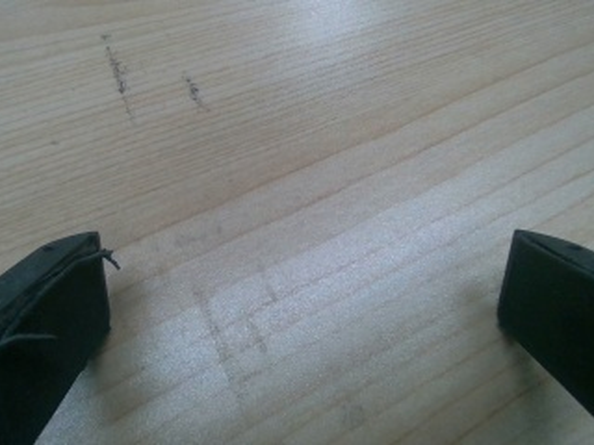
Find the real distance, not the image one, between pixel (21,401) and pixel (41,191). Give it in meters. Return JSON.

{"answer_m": 0.071}

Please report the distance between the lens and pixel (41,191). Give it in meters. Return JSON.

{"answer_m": 0.109}

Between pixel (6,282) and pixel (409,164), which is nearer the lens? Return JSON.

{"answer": "pixel (6,282)"}

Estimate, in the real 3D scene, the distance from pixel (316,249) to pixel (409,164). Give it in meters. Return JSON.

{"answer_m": 0.040}

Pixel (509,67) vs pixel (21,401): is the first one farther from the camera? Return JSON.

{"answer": true}

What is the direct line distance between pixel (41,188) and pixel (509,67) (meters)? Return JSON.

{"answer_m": 0.155}

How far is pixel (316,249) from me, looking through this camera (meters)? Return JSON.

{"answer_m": 0.108}

